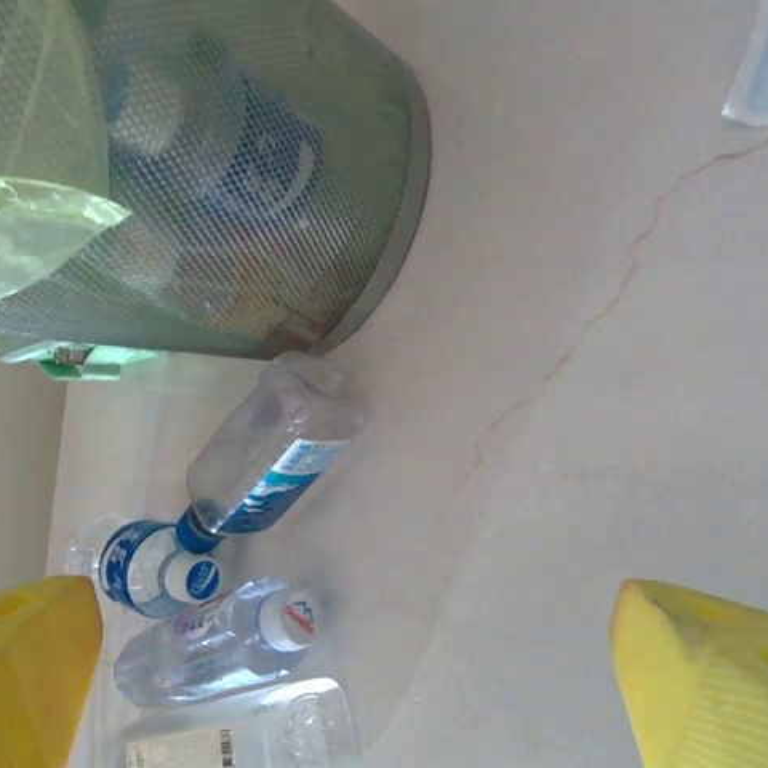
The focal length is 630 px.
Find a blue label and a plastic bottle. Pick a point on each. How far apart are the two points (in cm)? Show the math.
Blue label: pixel (117, 556), depth ≈ 42.4 cm
Plastic bottle: pixel (245, 639), depth ≈ 33.7 cm
Difference across the image ≈ 10.3 cm
Depth difference = 42.4 - 33.7 = 8.7 cm
Straight-line distance = √(difference across the image² + depth difference²) = √(10.3² + 8.7²) = 13.5 cm
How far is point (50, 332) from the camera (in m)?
0.297
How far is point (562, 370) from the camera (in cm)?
27.4
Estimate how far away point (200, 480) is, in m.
0.373
